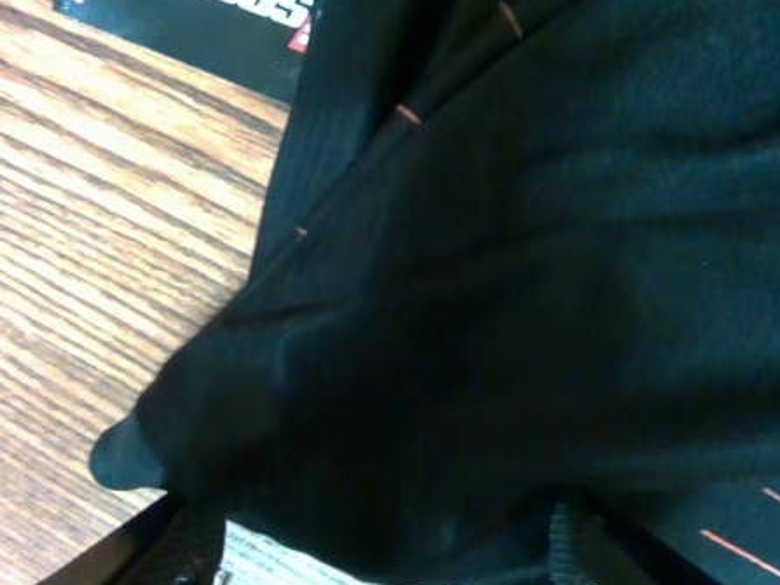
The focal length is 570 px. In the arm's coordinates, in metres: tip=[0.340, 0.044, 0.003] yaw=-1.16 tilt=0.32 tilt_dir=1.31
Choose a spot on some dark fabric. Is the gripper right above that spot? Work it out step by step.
Dark fabric: at (594, 290)
Going straight down, the gripper lands at: (398, 484)
Offset right in the picture ≈ 0.030 m
Offset up in the picture ≈ 0.037 m
Picture right, in the arm's axes = (cos(yaw), sin(yaw)) = (cos(-1.16), sin(-1.16)) = (0.399, -0.917)
Picture up, in the arm's axes = (-sin(yaw), cos(yaw)) = (0.917, 0.399)
Move = offset right × picture right + offset up × picture up = 0.030 × (0.399, -0.917) + 0.037 × (0.917, 0.399) = (0.046, -0.013) m
Goal = tip + move = (0.340, 0.044) + (0.046, -0.013) = (0.386, 0.031) m
Length of the move = √(0.046² + (-0.013)²) = 0.048 m
Lined up (within 0.02 m)? 0.048 ≥ 0.02, so no
